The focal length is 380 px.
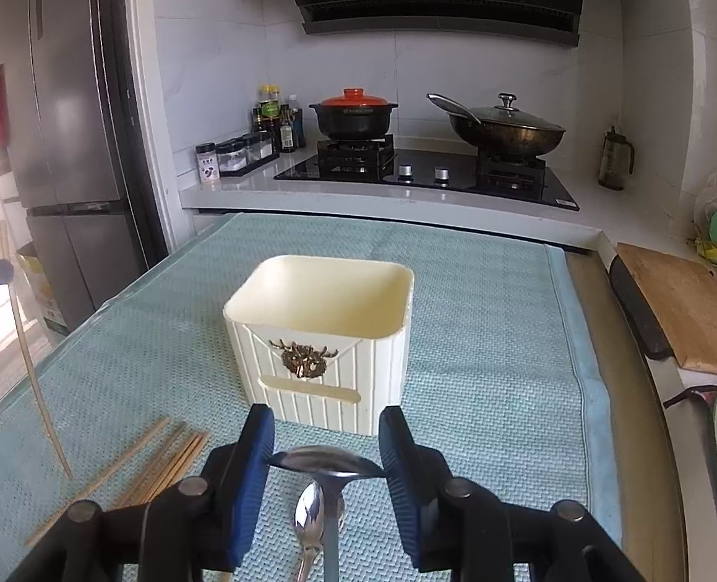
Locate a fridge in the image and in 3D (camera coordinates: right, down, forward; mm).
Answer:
(65, 133), at (-918, -530, 871)

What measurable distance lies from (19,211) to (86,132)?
1535 mm

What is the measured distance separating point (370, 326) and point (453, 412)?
5.24 inches

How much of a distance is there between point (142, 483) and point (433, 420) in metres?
0.301

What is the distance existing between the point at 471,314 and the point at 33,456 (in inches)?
24.14

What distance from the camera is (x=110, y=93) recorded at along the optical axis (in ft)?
2.431

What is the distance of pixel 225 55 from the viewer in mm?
985

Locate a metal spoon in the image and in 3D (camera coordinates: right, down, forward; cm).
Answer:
(328,462), at (-0.8, 5.0, 10.3)

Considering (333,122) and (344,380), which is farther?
(333,122)

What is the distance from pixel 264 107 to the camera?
1.165 metres

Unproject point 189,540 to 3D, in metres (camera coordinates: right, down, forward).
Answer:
(-0.031, 0.046, 0.054)

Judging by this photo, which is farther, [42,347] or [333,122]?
[42,347]

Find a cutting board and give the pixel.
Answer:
(696,312)

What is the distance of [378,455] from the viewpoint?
333 mm

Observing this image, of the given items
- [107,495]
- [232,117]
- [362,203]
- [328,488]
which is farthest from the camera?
[232,117]

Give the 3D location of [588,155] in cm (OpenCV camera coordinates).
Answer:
(78.3, -46.4, 106.0)

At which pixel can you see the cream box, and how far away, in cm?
(325,343), 29.9 cm

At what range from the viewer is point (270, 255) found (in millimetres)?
700

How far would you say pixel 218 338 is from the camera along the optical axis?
0.489 metres

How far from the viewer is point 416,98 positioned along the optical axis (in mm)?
1167

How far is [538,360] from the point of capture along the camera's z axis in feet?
1.454
